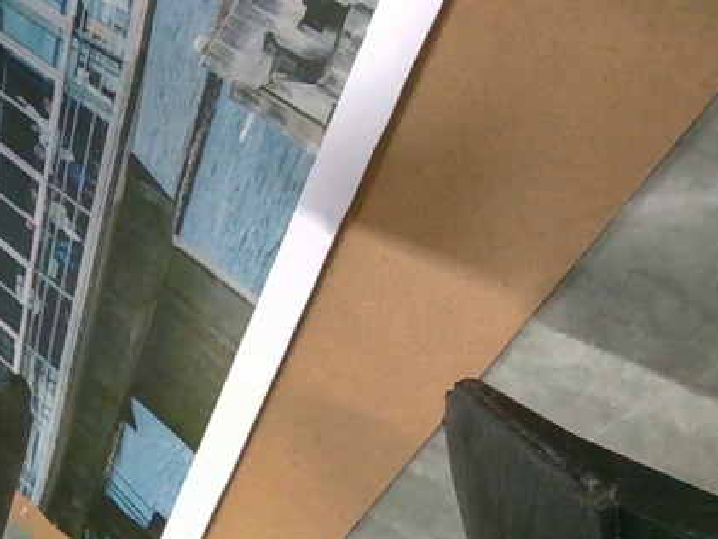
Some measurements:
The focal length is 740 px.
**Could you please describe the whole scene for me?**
A printed picture with a white border lies on a plain brown board, showing blue water and a structure with many window-like panes. The board rests on a mottled grey surface, with shadows falling across it. Dark gripper fingers reach in from the lower edges of the view.

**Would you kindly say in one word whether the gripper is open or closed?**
Open

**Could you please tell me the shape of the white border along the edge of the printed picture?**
A long, straight strip

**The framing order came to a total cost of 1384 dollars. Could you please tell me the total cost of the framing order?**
1384 dollars

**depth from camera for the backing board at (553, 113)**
154 mm.

